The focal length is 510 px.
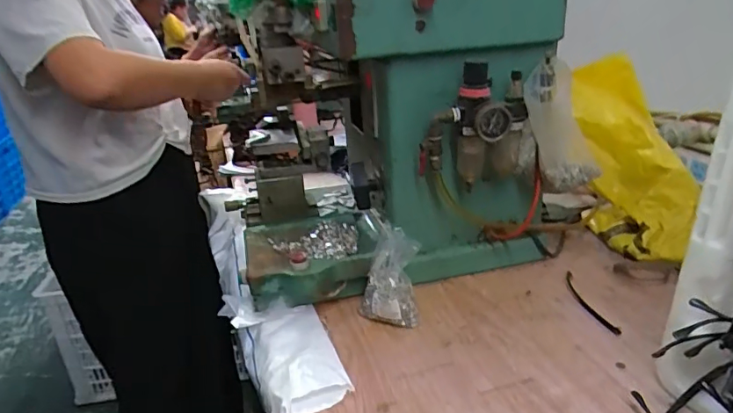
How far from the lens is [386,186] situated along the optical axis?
0.709 meters

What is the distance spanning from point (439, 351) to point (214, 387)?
0.820 meters

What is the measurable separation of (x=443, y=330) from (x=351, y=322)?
4.52 inches

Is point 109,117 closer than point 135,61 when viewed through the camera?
No

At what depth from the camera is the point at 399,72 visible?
62.4 centimetres

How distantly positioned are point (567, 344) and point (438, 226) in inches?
8.60

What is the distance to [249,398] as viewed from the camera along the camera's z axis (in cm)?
149.0

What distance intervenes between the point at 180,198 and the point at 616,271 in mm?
784

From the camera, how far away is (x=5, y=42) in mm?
741

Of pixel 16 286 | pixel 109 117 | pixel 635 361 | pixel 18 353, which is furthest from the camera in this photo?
pixel 16 286

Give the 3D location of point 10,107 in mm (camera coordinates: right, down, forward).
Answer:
(-567, -158, 806)

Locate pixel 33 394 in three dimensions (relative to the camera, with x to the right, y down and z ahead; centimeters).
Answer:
(-110.1, 62.4, 167.2)

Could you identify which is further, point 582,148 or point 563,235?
point 563,235

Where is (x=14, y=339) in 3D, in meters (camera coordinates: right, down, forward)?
(-1.327, 0.502, 1.904)

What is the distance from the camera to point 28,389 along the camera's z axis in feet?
5.523

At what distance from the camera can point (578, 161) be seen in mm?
629

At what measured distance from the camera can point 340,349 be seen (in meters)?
0.590

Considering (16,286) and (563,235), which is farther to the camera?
(16,286)

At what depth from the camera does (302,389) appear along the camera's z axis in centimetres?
51.6

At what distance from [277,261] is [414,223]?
192 millimetres

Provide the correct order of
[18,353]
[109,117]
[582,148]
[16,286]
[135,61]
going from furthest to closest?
[16,286] → [18,353] → [109,117] → [135,61] → [582,148]

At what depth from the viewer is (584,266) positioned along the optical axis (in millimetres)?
720

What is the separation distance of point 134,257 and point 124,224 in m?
0.092
